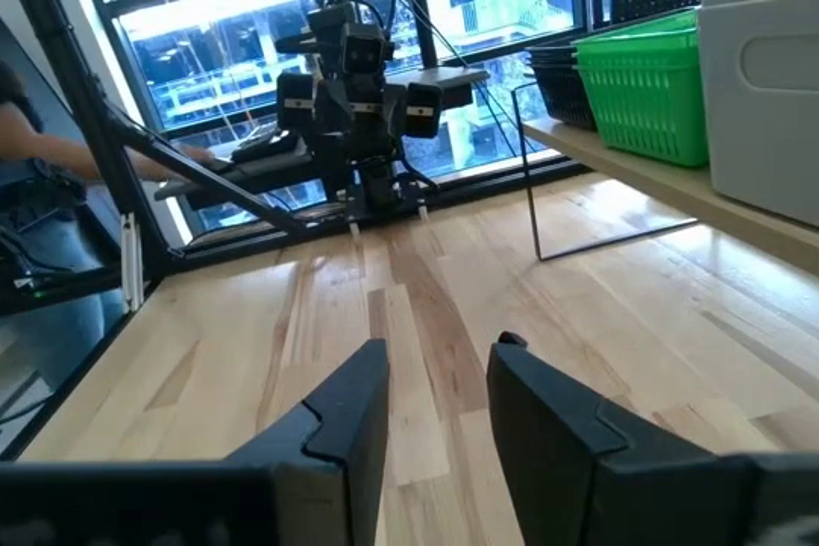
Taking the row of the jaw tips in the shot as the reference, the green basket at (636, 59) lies above it.
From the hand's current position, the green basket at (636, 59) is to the right.
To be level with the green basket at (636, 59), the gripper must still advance 191mm.
